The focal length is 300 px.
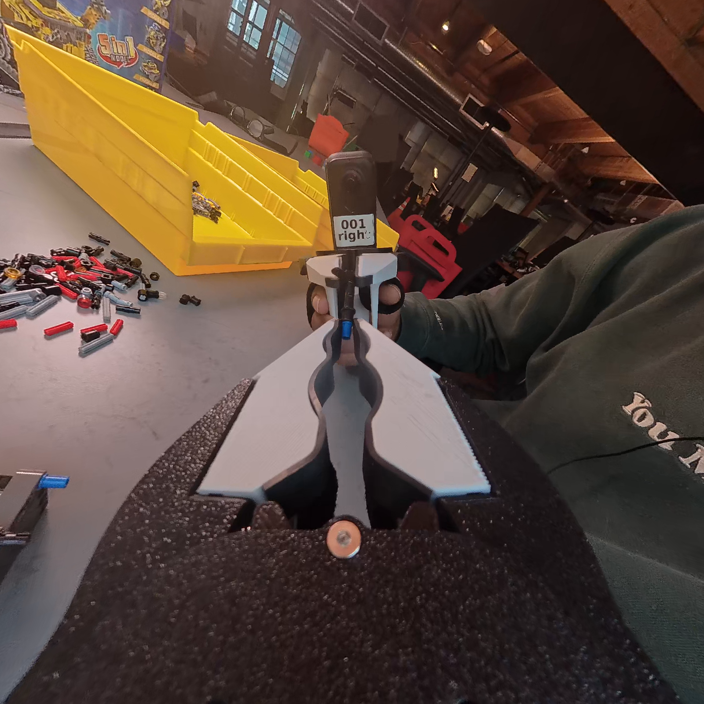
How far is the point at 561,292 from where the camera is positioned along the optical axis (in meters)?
0.336

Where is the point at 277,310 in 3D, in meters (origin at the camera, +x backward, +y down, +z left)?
(-0.359, -0.051, 0.090)

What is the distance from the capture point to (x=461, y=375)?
0.429 metres

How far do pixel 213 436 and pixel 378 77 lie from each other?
20.125 ft

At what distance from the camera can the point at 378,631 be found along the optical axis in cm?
4.2

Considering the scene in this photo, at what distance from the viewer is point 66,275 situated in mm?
227

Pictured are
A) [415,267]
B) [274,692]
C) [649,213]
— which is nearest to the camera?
[274,692]

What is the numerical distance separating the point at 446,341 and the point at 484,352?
0.061 m

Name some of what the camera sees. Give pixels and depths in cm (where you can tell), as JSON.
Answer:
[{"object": "blue pin", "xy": [345, 330]}, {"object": "yellow bins", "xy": [160, 179], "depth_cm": 26.2}]

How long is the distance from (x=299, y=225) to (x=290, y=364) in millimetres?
392

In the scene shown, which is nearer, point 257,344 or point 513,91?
point 257,344

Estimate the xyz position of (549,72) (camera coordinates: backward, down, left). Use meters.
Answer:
(-3.032, -2.866, -2.031)

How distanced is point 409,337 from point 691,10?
15.406 ft

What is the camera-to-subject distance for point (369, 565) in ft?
0.161

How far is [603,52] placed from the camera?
2850 millimetres

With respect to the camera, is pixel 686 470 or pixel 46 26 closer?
pixel 686 470

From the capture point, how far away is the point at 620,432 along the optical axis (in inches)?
8.33

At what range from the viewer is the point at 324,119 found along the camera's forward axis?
8.500 feet
